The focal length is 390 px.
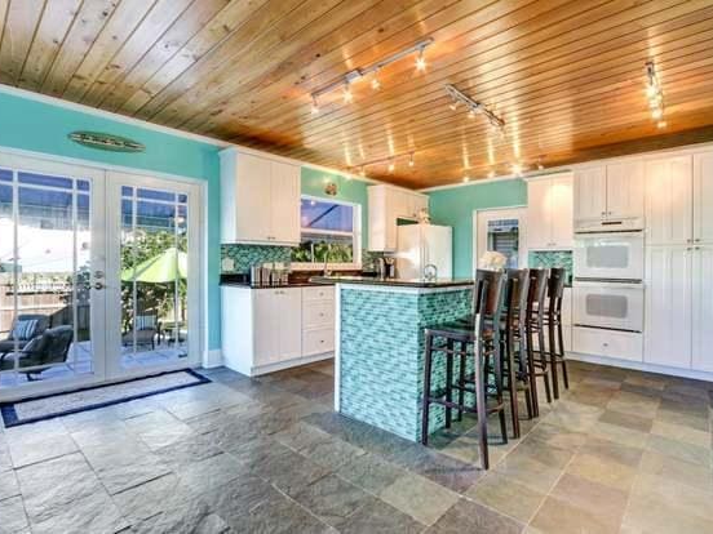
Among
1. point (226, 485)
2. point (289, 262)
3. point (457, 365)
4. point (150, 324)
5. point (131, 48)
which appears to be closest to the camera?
point (226, 485)

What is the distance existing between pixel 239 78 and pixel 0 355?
2.97m

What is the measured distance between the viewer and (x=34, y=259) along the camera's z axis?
321cm

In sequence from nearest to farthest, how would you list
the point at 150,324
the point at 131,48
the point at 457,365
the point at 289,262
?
the point at 131,48 < the point at 457,365 < the point at 150,324 < the point at 289,262

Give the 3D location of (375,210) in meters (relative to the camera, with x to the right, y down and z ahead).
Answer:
(0.28, -0.88, 6.04)

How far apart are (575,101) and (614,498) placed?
9.59 ft

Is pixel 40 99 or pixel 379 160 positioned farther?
pixel 379 160

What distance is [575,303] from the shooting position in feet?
15.7

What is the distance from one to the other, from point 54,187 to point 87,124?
0.63 m

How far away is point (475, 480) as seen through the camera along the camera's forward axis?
2.13 metres

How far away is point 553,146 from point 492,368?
9.72ft

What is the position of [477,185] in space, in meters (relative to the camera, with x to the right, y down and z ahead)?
(1.93, -1.32, 6.29)

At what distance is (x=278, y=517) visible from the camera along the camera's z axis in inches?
70.0

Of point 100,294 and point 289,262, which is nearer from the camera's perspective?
point 100,294

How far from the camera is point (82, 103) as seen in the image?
129 inches

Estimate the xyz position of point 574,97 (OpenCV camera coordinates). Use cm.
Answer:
(177, -139, 323)

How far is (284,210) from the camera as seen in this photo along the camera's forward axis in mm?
4613

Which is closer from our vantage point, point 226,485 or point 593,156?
point 226,485

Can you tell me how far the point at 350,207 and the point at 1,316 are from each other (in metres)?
4.28

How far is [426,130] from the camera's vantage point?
13.3 feet

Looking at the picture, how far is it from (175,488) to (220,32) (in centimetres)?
259

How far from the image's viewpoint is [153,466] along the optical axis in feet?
7.21

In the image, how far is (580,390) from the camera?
369 cm
